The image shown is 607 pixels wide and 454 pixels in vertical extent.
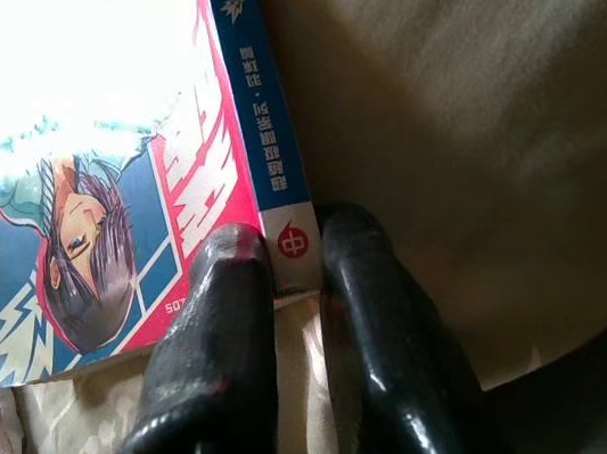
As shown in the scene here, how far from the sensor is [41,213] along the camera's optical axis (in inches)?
6.69

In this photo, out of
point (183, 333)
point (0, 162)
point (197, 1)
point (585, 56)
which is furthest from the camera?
point (0, 162)

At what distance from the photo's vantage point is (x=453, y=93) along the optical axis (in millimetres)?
92

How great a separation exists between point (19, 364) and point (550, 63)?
20.0 cm

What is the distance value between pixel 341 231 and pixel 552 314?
0.176 feet

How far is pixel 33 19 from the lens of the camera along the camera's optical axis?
16.6 cm

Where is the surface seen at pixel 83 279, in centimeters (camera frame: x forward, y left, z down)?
(15.6, 7.8, 1.9)

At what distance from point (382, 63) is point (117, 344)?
118 mm

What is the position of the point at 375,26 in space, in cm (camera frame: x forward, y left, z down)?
(9.4, -1.5, -4.2)

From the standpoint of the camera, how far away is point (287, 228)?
0.294ft

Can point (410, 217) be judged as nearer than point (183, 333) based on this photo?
No

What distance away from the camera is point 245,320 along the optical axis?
0.06 meters

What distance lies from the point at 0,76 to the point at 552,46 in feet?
0.66

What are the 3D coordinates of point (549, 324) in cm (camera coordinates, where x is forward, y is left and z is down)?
(10.1, -5.4, 2.1)

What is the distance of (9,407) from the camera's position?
203 mm

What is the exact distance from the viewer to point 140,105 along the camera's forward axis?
13.4 centimetres

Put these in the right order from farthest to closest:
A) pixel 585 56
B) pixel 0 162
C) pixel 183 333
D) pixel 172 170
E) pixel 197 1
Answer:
pixel 0 162
pixel 172 170
pixel 197 1
pixel 585 56
pixel 183 333

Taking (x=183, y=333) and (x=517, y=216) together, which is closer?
(x=183, y=333)

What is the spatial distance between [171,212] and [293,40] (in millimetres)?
59

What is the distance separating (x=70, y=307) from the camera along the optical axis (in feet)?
0.53

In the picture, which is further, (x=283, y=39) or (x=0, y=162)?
(x=0, y=162)

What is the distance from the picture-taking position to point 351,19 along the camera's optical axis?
3.72 inches

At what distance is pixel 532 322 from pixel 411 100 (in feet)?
0.18
